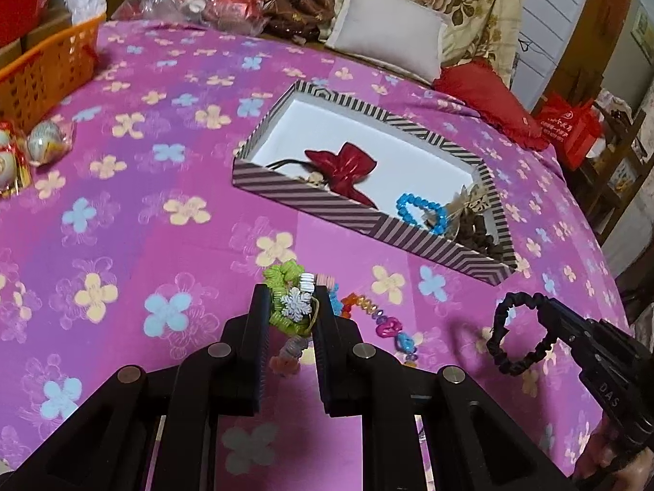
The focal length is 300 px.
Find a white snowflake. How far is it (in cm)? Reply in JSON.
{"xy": [296, 302], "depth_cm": 11.2}
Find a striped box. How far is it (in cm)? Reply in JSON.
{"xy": [272, 185], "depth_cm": 27.6}
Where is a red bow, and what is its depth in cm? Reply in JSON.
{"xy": [341, 170], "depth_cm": 31.1}
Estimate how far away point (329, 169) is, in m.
0.31
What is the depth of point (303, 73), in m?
0.53
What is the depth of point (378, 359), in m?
0.07
